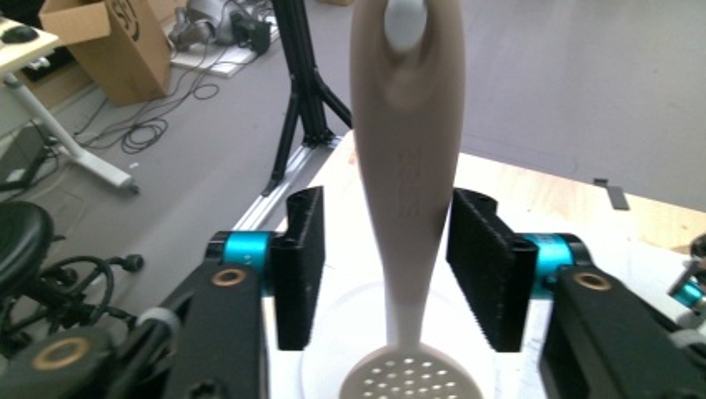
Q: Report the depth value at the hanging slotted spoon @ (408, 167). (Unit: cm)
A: Around 10 cm.
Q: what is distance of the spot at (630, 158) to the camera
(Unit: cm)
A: Roughly 142 cm.
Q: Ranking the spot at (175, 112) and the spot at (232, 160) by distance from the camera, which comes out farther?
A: The more distant is the spot at (175, 112).
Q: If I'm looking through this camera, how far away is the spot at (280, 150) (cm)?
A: Estimated at 143 cm.
